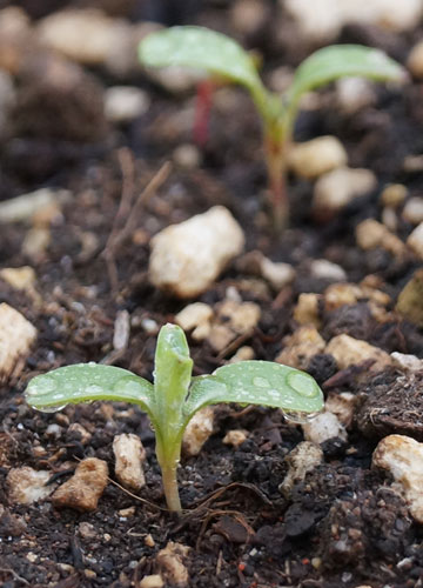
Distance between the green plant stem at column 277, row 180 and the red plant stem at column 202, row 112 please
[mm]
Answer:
22 mm
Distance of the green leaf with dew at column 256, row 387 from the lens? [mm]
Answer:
111 mm
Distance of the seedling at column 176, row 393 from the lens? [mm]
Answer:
110 mm
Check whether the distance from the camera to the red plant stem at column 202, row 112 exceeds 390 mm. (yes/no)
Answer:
no
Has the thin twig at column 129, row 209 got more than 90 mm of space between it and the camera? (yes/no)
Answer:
yes
